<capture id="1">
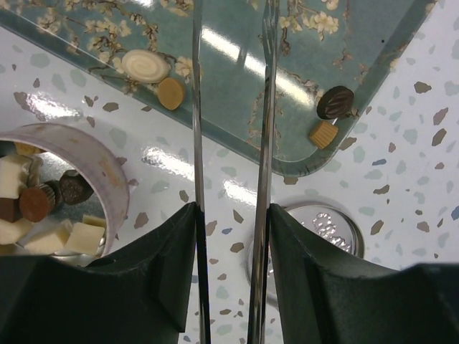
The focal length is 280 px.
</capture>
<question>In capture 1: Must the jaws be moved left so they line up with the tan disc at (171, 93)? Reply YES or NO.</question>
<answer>YES</answer>
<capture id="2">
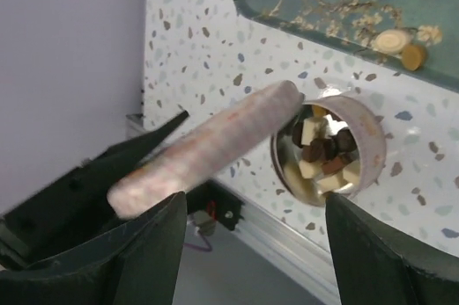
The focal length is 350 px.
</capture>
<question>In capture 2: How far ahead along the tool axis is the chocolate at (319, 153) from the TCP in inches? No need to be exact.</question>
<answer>about 8 inches</answer>
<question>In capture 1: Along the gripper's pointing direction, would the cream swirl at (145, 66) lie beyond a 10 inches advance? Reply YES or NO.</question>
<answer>NO</answer>
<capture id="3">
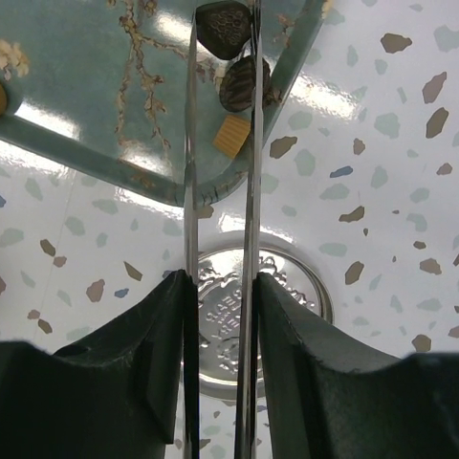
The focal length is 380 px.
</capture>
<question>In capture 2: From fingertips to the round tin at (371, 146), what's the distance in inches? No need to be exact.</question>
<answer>about 11 inches</answer>
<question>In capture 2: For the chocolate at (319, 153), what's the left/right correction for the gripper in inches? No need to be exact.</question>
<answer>right 3 inches</answer>
